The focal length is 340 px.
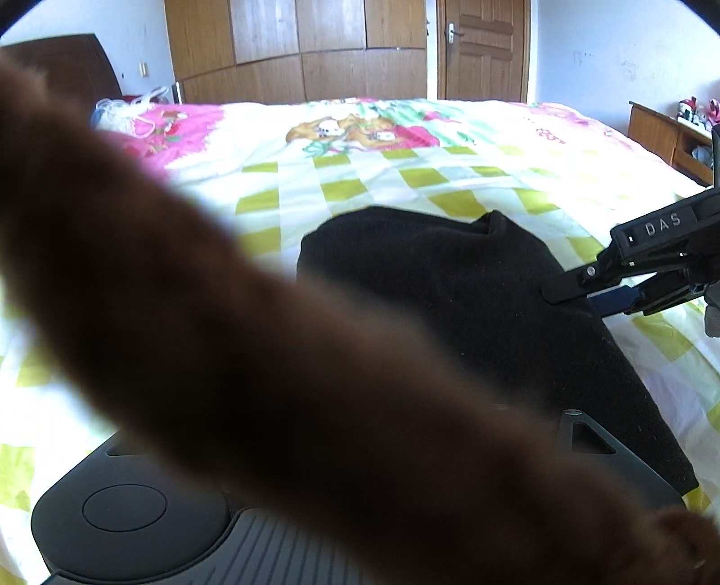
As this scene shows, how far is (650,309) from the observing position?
166 millimetres

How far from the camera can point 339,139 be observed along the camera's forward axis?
590 millimetres

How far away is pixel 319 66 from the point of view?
5.652ft

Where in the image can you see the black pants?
(473, 288)

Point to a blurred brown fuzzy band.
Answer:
(224, 315)

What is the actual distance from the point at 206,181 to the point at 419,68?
82.91 inches

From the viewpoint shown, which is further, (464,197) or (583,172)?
(583,172)

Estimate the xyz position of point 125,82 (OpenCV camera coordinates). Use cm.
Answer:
(-113.1, -109.5, 101.8)

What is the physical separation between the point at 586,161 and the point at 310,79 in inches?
74.89

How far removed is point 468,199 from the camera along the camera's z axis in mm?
355

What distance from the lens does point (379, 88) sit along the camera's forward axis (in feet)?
6.23

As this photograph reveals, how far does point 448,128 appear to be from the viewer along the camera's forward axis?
2.054ft

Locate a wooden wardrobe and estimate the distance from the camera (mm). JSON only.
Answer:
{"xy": [314, 49], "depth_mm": 1632}

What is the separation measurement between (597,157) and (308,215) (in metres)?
0.62

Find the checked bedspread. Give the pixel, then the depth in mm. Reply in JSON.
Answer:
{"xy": [428, 176], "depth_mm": 423}

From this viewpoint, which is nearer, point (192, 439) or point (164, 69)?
point (192, 439)

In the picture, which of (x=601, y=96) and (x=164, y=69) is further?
(x=601, y=96)

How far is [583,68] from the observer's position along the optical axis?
1.68 metres

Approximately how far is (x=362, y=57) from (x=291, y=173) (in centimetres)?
192.0

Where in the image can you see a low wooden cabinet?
(662, 134)

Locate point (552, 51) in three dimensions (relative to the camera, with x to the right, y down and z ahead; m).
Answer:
(1.668, -2.280, 1.925)

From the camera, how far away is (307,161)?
1.605 ft
